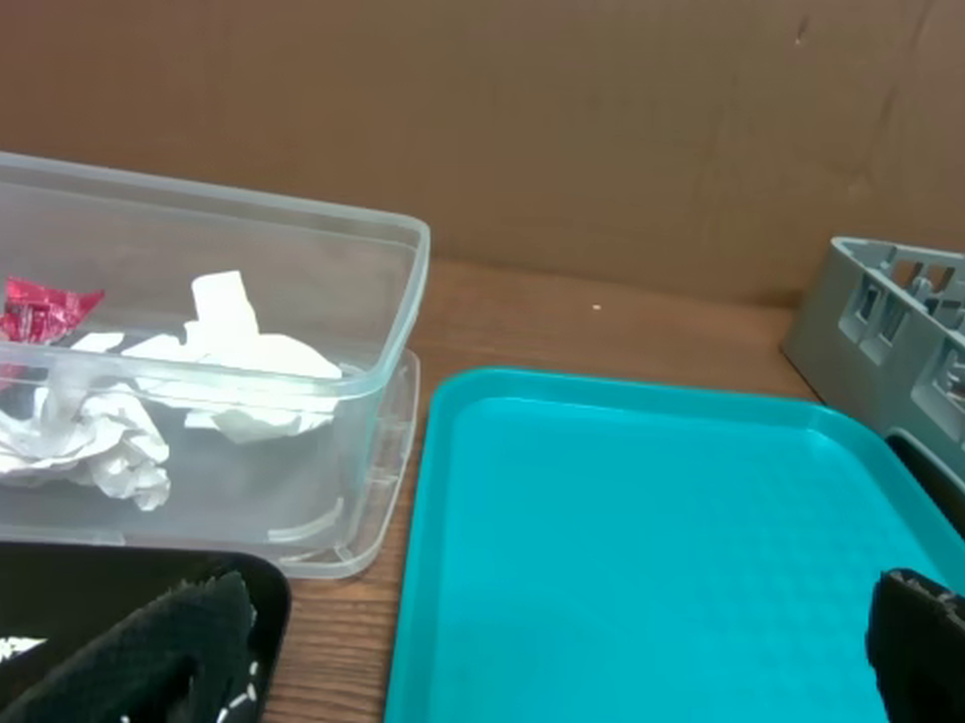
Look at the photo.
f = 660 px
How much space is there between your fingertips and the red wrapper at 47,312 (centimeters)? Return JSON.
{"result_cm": 38.3}
